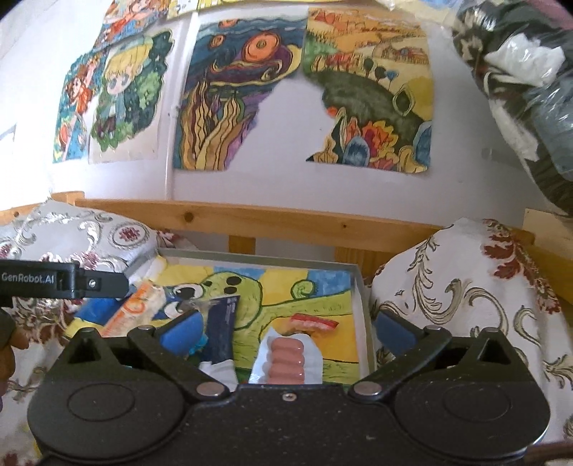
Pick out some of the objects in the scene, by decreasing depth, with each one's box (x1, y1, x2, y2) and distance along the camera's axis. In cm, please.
1. colorful drawing: [91, 30, 173, 152], 50.2 cm
2. colorful drawing: [174, 18, 306, 170], 46.5 cm
3. wooden headboard: [0, 191, 573, 303], 43.6 cm
4. colorful drawing: [303, 9, 433, 173], 42.4 cm
5. colorful drawing: [157, 265, 361, 384], 38.0 cm
6. red snack packet: [289, 313, 339, 332], 32.0 cm
7. dark blue package: [201, 295, 240, 364], 31.8 cm
8. orange snack bag: [101, 280, 166, 337], 29.7 cm
9. pack of sausages: [249, 328, 323, 385], 23.1 cm

